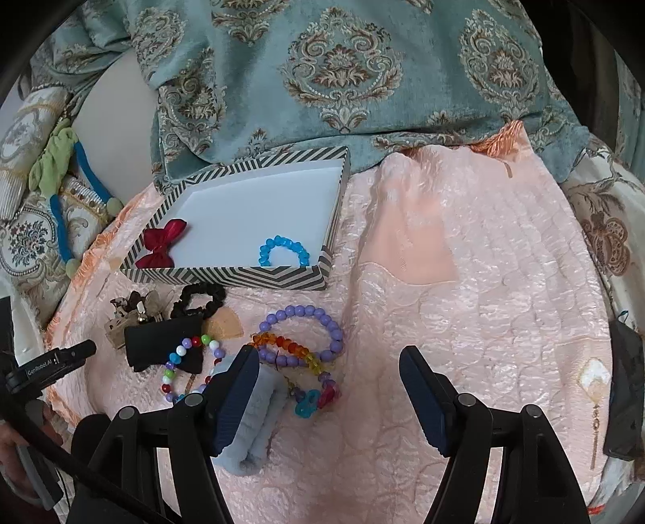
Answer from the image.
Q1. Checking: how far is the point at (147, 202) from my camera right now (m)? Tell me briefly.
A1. Close to 0.484 metres.

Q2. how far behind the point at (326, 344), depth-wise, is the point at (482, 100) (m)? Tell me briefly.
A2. The point at (482, 100) is 0.080 metres farther back.

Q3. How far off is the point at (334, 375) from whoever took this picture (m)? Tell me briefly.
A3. It's 0.167 metres away.

